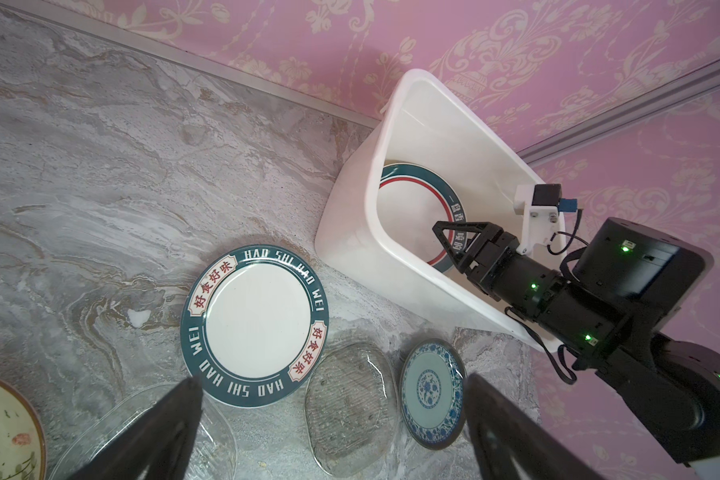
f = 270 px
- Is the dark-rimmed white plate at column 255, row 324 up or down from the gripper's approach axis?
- down
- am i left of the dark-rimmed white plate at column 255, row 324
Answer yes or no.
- no
